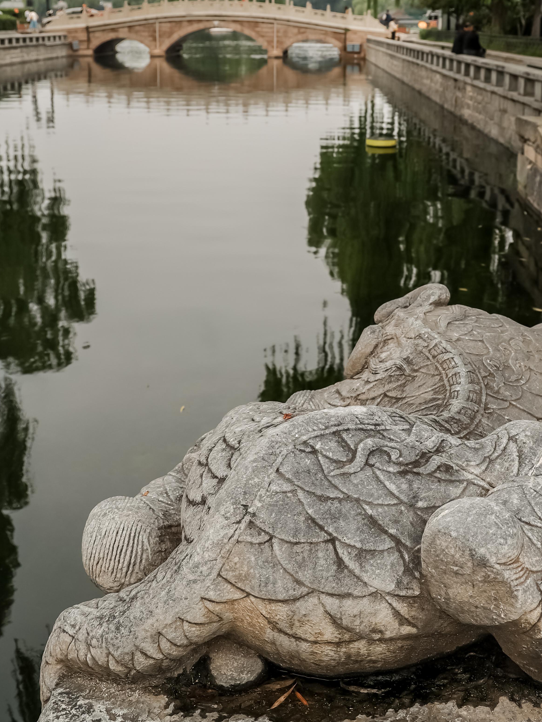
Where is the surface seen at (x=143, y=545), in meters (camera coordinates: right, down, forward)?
(-0.29, 0.42, 2.06)

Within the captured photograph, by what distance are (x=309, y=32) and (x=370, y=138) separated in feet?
99.7

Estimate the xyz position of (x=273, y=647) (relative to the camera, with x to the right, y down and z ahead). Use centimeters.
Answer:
(1, 57, 178)

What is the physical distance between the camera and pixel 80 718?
1821 mm

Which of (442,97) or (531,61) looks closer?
(531,61)

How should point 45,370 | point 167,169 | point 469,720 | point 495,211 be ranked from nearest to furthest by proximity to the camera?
point 469,720 → point 45,370 → point 495,211 → point 167,169

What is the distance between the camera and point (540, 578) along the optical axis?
1577 mm

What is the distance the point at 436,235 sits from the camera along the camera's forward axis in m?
8.81

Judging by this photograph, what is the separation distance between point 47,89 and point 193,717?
25.3 m

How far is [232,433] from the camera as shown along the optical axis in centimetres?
201

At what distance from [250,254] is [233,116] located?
39.3 feet

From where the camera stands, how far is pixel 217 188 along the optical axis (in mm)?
11290

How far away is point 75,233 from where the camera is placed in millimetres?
9024

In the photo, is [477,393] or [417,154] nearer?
[477,393]

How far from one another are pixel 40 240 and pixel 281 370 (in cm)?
408

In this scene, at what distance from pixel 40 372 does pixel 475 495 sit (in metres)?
4.38

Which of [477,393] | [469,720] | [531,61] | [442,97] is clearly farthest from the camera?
[442,97]

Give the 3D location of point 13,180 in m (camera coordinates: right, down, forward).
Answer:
(-3.39, -2.38, 11.53)

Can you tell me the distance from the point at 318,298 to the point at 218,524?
535 centimetres

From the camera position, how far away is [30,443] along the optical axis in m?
4.82

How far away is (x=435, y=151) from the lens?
45.8 ft

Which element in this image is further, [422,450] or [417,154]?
[417,154]

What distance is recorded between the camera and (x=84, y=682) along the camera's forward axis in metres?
1.94
